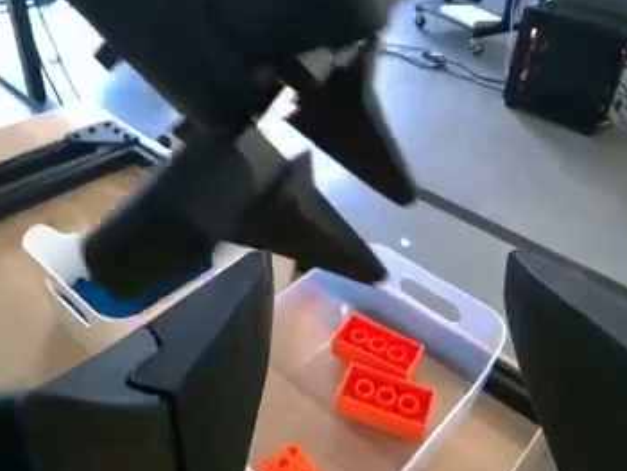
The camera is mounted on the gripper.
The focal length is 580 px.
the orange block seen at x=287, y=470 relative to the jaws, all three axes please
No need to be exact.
45 mm to the left, 243 mm down, 177 mm forward
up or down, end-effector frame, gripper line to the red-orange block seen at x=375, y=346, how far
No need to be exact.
233 mm down
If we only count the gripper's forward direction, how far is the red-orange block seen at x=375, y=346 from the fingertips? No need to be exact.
287 mm
